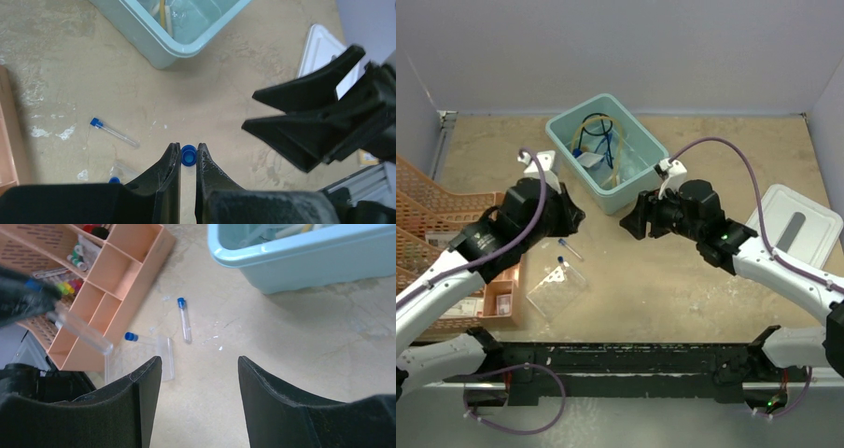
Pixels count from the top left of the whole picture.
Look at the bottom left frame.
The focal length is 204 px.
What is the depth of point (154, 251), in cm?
39.0
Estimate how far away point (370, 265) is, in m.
0.212
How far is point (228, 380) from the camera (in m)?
0.313
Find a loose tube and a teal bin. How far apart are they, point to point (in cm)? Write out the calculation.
Loose tube: pixel (184, 322), depth ≈ 36.9 cm
Teal bin: pixel (317, 268), depth ≈ 21.7 cm
Gap across the image ≈ 16.2 cm
Depth gap = 36.9 − 21.7 = 15.2 cm
Distance = √(gap across the image² + depth gap²) = √(16.2² + 15.2²) = 22.2 cm
